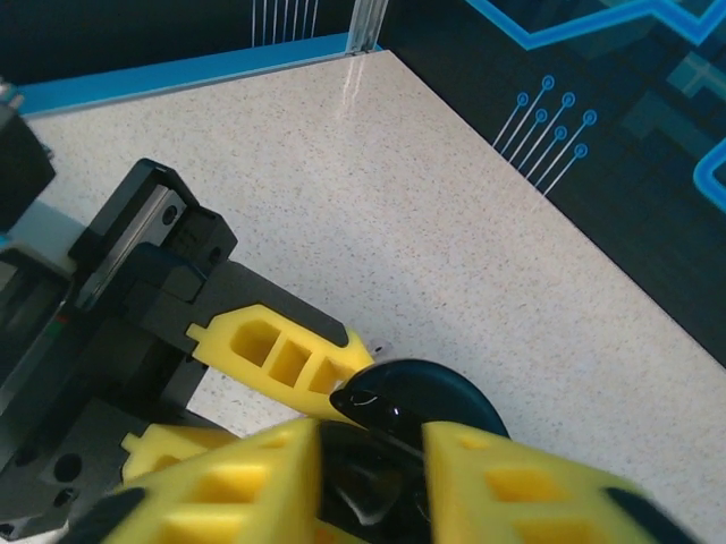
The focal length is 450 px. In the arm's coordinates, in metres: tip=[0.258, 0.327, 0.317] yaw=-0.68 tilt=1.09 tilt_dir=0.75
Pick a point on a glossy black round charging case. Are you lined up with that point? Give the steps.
Glossy black round charging case: pixel (424, 394)
Going straight down, the gripper lands at: (363, 449)
Offset right in the picture ≈ 0.012 m
Offset up in the picture ≈ 0.009 m
Picture right, in the arm's axes = (cos(yaw), sin(yaw)) = (cos(-0.68), sin(-0.68)) = (0.778, -0.629)
Picture up, in the arm's axes = (-sin(yaw), cos(yaw)) = (0.629, 0.778)
Move = offset right × picture right + offset up × picture up = 0.012 × (0.778, -0.629) + 0.009 × (0.629, 0.778) = (0.015, -0.001) m
Target = tip + move = (0.258, 0.327) + (0.015, -0.001) = (0.273, 0.326) m
Distance to move = √(0.015² + (-0.001)²) = 0.015 m
Lined up (within 0.02 m)? 0.015 < 0.02, so yes
